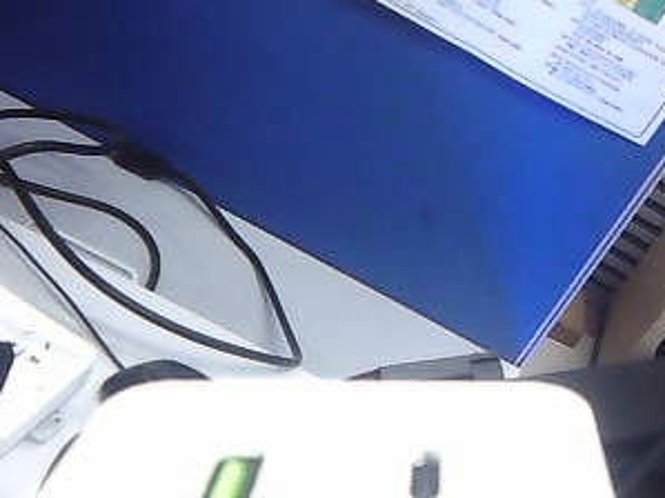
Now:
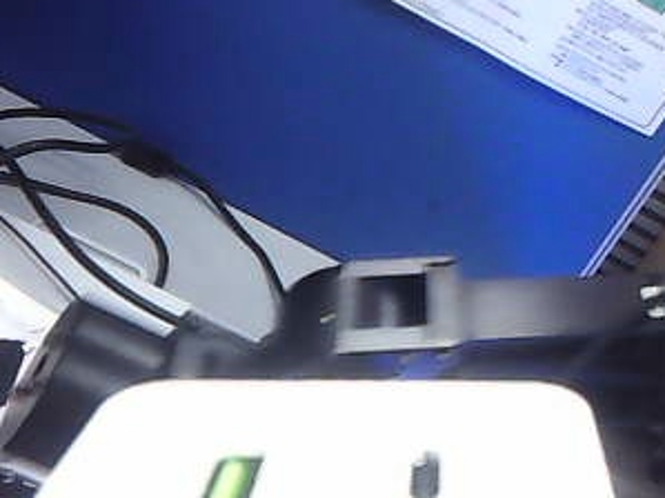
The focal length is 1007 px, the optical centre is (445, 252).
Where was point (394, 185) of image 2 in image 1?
[387, 191]
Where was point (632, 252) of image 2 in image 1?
[624, 260]
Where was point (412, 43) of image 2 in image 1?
[407, 49]
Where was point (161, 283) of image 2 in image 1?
[152, 286]
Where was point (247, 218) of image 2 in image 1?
[239, 221]
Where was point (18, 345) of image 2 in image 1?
[9, 347]
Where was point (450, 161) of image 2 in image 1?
[443, 167]
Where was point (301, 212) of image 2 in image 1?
[294, 216]
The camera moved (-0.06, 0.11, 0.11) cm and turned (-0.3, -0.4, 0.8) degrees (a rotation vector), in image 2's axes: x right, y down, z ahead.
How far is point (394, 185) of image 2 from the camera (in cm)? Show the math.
In image 1: (387, 191)
Lens distortion: small
Corrected for the turn = (387, 191) rotated by (0.3, 0.4, -0.8) degrees = (393, 186)
Disparity in x = 393 - 394 = -1 px, too small to triangulate
Estimated depth ≈ 82.5 cm
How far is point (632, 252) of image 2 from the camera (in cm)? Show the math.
In image 1: (624, 260)
Lens distortion: small
Corrected for the turn = (624, 260) rotated by (0.3, 0.4, -0.8) degrees = (631, 252)
Disparity in x = 631 - 632 = -1 px, too small to triangulate
Estimated depth ≈ 220.2 cm
